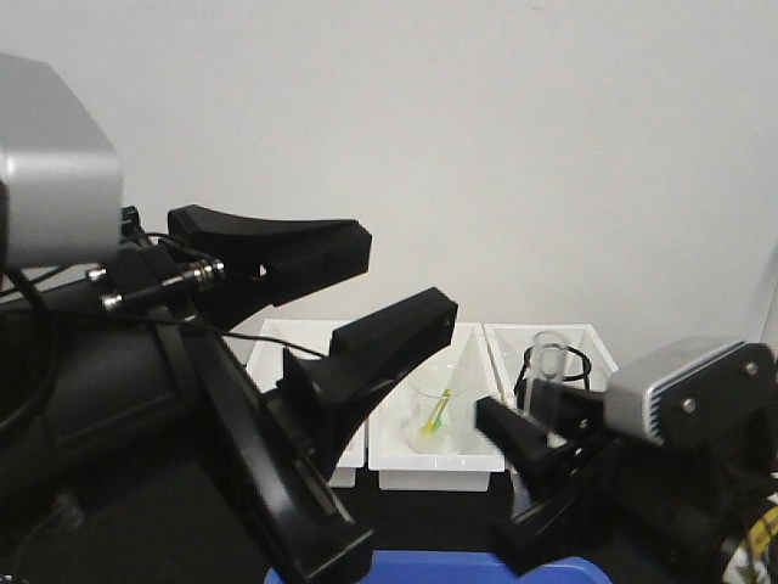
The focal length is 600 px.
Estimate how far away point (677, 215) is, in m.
0.86
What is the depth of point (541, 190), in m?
0.84
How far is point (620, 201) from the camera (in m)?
0.85
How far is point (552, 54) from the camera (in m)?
0.77
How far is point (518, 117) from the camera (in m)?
0.80
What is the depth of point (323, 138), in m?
0.81
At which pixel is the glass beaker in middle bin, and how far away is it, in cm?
(437, 433), 80.1 cm
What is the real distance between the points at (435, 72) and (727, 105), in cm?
38.8
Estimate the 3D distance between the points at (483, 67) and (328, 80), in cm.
20.2
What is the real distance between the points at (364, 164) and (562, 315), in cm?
37.9
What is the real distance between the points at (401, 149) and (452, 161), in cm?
7.3
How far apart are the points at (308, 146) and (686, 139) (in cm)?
51.4
